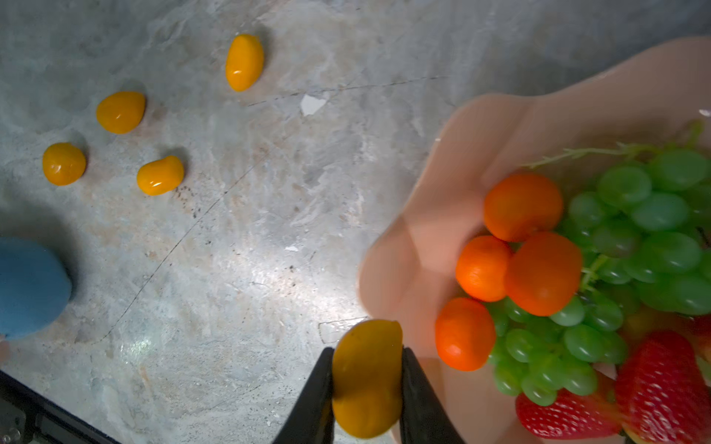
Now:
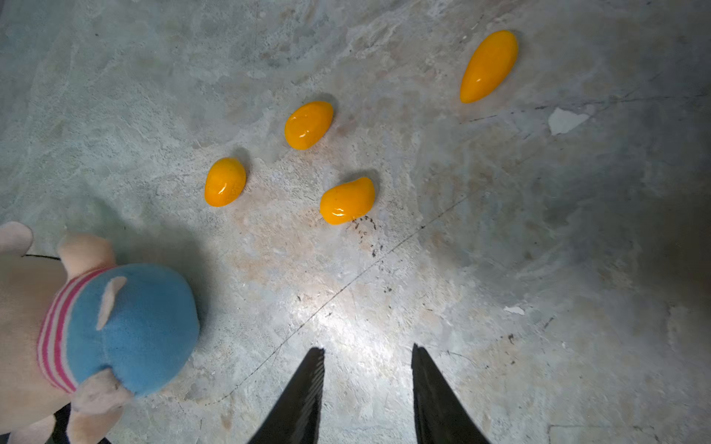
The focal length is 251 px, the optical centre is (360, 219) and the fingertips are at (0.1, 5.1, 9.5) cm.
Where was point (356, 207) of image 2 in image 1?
[166, 180]
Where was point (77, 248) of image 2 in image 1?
out of view
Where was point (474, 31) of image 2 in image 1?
[243, 28]
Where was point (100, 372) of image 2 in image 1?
out of view
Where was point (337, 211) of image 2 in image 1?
[152, 184]
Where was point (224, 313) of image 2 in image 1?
[92, 272]
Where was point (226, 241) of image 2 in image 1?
[82, 214]
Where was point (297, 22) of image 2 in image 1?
[104, 13]
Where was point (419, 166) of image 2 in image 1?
[217, 143]
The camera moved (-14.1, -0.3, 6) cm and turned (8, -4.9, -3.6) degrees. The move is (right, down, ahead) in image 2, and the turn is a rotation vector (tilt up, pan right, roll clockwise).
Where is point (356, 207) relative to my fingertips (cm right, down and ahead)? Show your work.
Match in image 1: (166, 180)
Lens distortion: small
Without the rotation = (166, 180) rotated by (-8, 4.9, 3.6) degrees = (202, 206)
Shift in x = 202 - 356 = -154 px
Pixels from centre = 202 - 360 = -158 px
Depth = (focal length * move right - pixels from centre * move ahead) / shift = (251 * (-14.1) - (-158) * 6) / (-154) = (-3539.1 - (-948)) / (-154) = -2591.1 / (-154) = 16.8 cm
Right of the camera = (x - centre x) * depth / focal length = (356 - 360) * 16.8 / 251 = -0.3 cm
Down from the camera = (y - centre y) * depth / focal length = (207 - 219) * 16.8 / 251 = -0.8 cm
Offset = (right, down, depth) - fingertips = (-0.3, -0.8, 16.8) - (0.1, 5.1, 9.5) = (-0.4, -5.9, 7.3) cm
Would closing now pinch that exact spot? no
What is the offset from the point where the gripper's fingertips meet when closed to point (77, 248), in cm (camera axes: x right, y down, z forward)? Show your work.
Match in image 1: out of view, so can't triangulate
Depth ~ 16.9 cm
Right of the camera ~ -19.3 cm
Down from the camera ~ 1.9 cm
Offset = (right, down, depth) - fingertips = (-19.3, 1.9, 16.9) - (0.1, 5.1, 9.5) = (-19.4, -3.2, 7.4) cm
Would closing now pinch that exact spot? no
